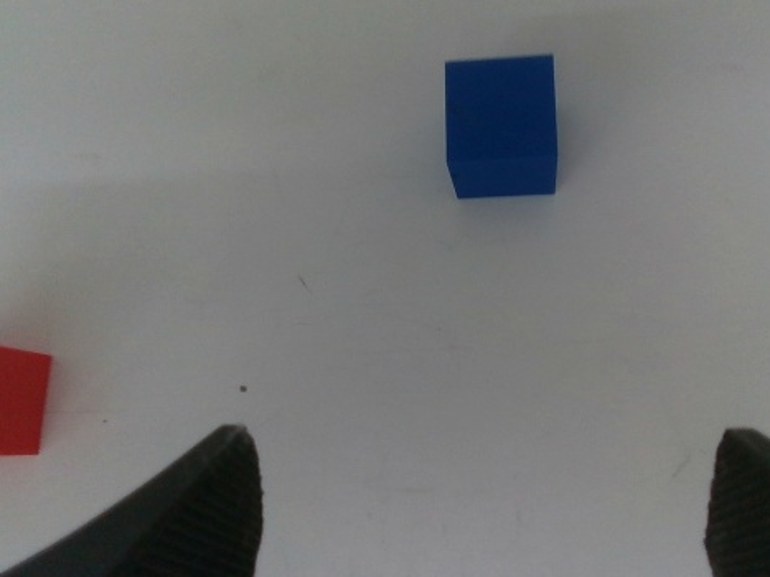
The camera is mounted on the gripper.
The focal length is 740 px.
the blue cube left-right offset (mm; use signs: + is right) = 17
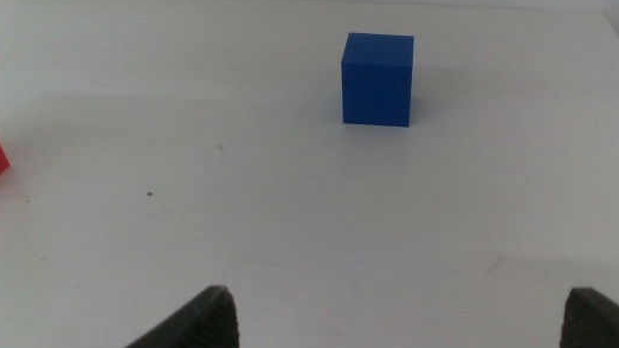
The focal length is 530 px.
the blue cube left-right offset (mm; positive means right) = -5
